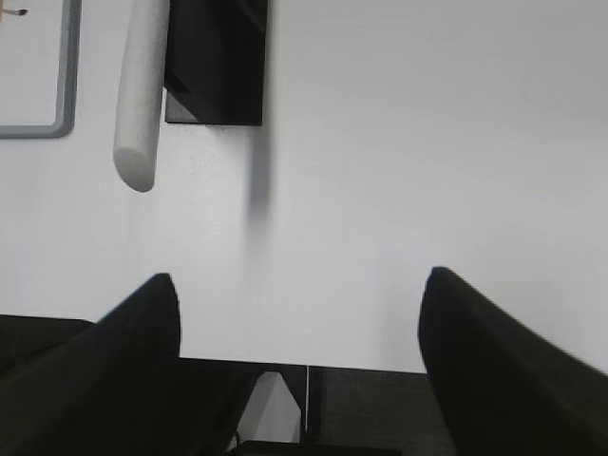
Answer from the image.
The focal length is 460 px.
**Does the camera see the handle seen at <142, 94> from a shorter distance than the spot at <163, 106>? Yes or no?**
yes

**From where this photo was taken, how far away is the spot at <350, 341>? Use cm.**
Measured from the camera, the spot at <350, 341> is 36.1 cm away.

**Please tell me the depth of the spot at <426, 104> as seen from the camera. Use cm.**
Along the camera's viewing axis, the spot at <426, 104> is 36.9 cm out.

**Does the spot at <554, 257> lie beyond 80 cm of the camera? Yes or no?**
no

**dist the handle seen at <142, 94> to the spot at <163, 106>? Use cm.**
The direct distance between the handle seen at <142, 94> and the spot at <163, 106> works out to 15.9 cm.

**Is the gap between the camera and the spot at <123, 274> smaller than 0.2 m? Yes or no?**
no

